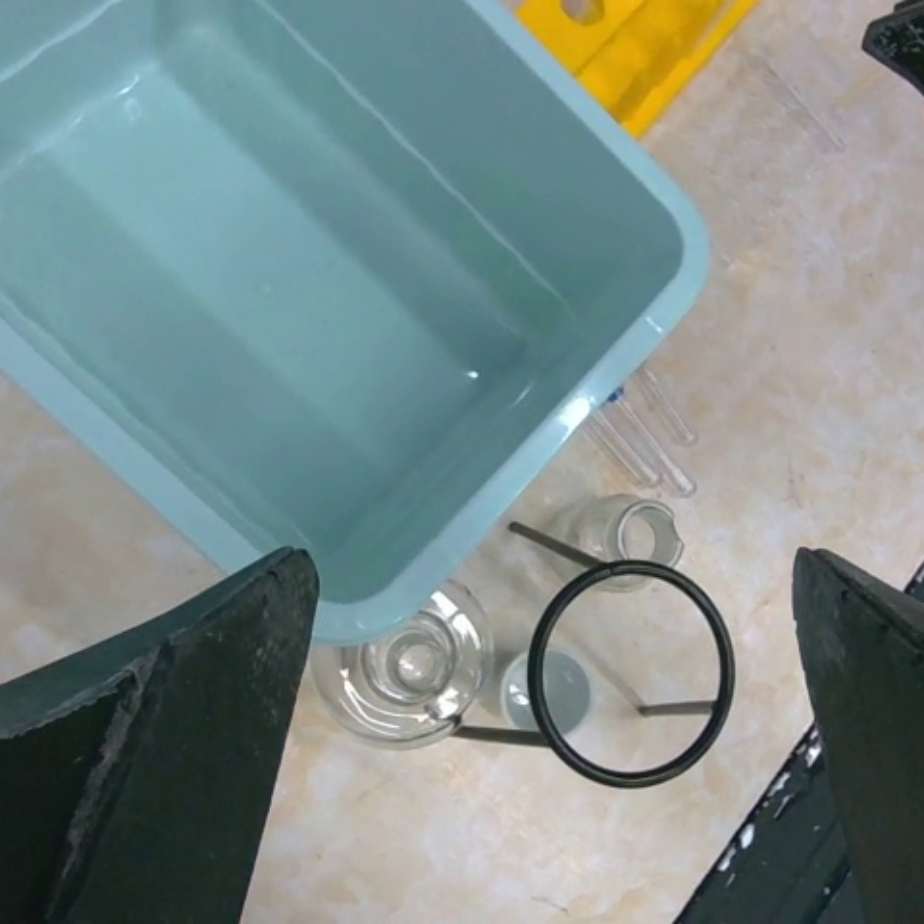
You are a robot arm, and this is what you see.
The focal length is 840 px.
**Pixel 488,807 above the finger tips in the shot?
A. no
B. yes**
A

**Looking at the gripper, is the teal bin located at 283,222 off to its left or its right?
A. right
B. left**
B

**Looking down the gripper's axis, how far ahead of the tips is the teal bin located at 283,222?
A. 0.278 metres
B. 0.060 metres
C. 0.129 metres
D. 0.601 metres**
A

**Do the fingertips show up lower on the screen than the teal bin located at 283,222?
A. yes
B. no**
A

